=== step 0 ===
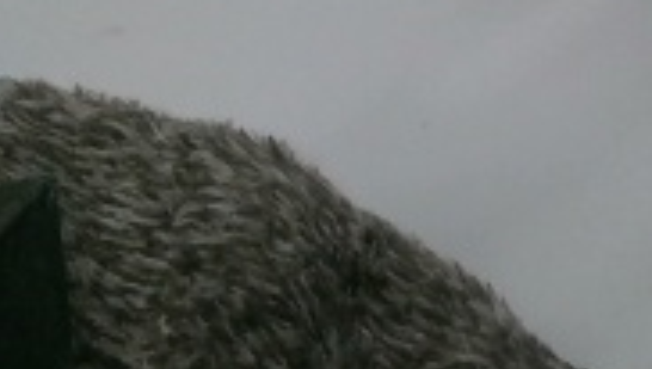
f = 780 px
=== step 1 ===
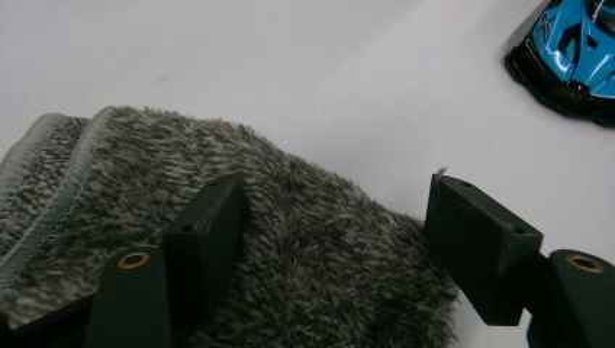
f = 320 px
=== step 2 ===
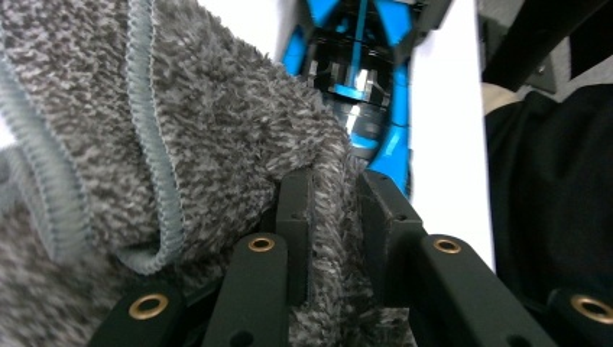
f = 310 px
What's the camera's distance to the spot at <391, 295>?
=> 7.9cm
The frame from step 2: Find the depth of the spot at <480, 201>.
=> 15.7cm
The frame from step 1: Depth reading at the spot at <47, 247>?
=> 8.0cm
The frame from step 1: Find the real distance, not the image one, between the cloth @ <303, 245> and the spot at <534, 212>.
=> 10.2cm
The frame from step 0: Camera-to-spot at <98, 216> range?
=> 12.0cm
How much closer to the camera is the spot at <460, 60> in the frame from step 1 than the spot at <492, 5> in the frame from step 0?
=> 2.8cm
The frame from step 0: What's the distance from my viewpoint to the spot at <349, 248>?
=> 12.5cm
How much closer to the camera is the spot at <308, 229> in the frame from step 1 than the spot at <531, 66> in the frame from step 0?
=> 8.4cm
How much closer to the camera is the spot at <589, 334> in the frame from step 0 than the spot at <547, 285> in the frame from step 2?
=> 5.4cm
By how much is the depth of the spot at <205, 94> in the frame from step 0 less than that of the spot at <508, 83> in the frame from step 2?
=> 28.2cm
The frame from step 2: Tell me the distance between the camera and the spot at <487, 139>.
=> 30.1cm
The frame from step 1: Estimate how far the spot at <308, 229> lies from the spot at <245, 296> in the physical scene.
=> 3.1cm
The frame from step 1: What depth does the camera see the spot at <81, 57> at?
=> 17.7cm
